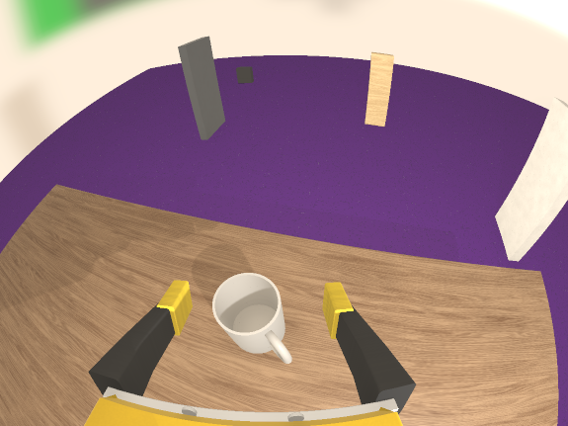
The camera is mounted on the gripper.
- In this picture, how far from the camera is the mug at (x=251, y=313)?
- 34.4 centimetres
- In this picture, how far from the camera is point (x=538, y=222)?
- 80.0 centimetres
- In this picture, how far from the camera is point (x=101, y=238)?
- 45.5 centimetres
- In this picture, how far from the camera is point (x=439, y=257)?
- 111.0 centimetres
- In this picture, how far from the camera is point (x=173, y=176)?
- 167.7 centimetres
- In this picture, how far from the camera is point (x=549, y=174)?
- 72.8 centimetres
